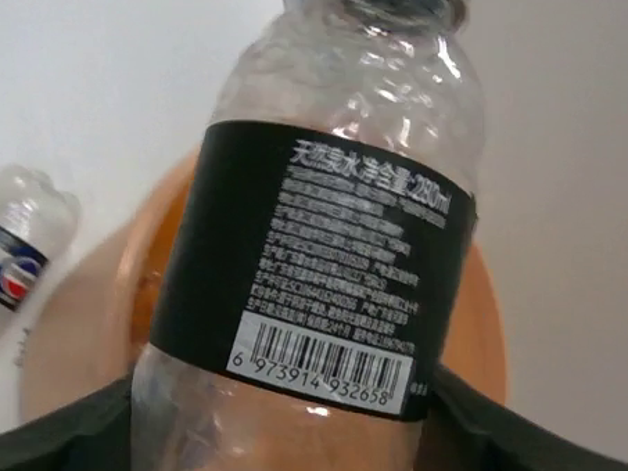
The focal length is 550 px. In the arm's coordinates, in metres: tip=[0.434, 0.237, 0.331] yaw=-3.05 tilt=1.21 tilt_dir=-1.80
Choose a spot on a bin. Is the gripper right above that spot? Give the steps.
Bin: at (90, 333)
Going straight down, the gripper lands at: (296, 356)
Gap right in the image ≈ -0.027 m
Gap up in the image ≈ 0.015 m
Image right, in the arm's axes = (cos(yaw), sin(yaw)) = (cos(-3.05), sin(-3.05)) = (-0.996, -0.091)
Image up, in the arm's axes = (-sin(yaw), cos(yaw)) = (0.091, -0.996)
Move = gap right × image right + gap up × image up = -0.027 × (-0.996, -0.091) + 0.015 × (0.091, -0.996) = (0.028, -0.012) m
Target = tip + move = (0.434, 0.237) + (0.028, -0.012) = (0.462, 0.225) m
Length of the move = √(0.028² + (-0.012)²) = 0.030 m
Lined up (within 0.02 m)? 0.030 ≥ 0.02, so no
